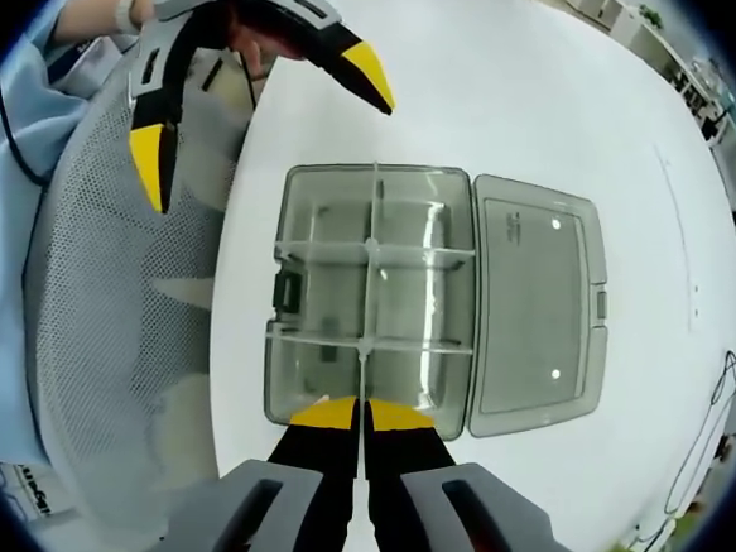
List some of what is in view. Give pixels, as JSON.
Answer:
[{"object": "mesh chair", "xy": [123, 301]}]

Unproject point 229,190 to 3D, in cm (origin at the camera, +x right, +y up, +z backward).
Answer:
(-14.1, 8.9, -23.7)

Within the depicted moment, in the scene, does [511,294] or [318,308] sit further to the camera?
[318,308]

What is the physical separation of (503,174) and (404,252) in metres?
0.13

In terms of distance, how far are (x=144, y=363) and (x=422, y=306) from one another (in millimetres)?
251

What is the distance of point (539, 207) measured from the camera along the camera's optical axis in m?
0.16

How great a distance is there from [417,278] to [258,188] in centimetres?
15.4

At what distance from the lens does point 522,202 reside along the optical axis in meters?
0.16

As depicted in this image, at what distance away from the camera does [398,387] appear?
173 mm

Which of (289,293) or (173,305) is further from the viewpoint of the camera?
(173,305)

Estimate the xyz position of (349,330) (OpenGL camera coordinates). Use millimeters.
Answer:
(-13, -38, -183)

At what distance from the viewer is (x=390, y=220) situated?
0.19 meters

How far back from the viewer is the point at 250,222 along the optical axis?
20.6 centimetres

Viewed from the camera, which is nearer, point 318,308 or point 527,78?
point 318,308

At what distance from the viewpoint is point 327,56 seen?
0.12m

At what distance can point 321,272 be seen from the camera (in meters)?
0.19

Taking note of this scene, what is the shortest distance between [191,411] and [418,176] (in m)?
0.28

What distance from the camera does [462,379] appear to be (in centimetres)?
14.2
